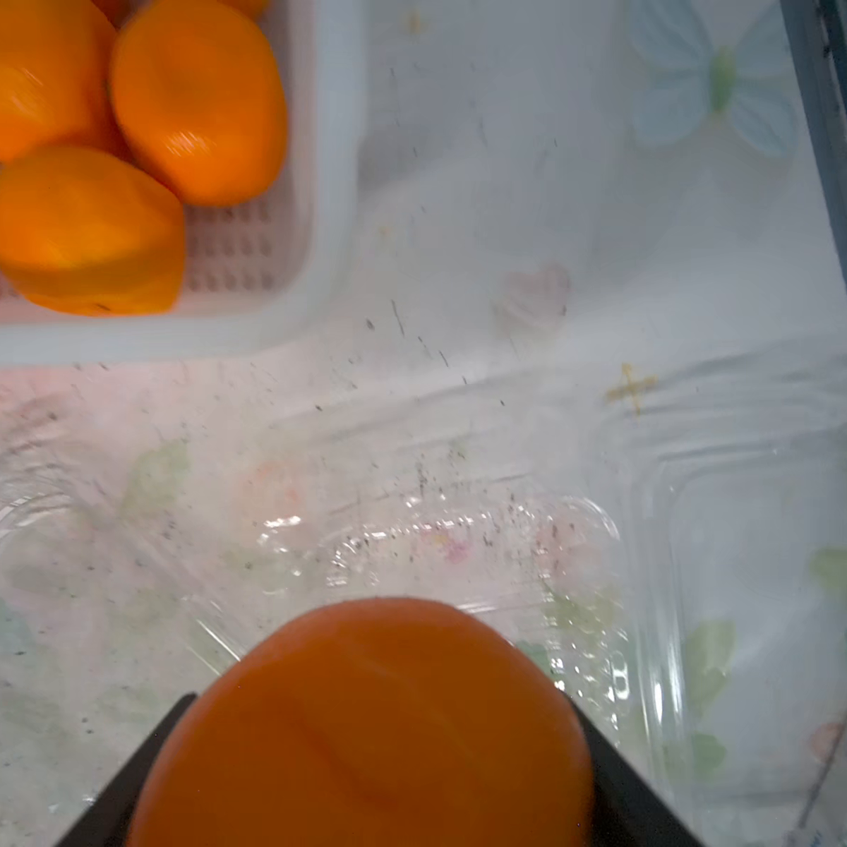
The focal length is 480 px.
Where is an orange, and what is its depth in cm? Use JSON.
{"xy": [303, 751], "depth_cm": 6.3}
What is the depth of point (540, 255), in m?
0.250
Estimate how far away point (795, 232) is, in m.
0.247
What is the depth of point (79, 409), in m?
0.260
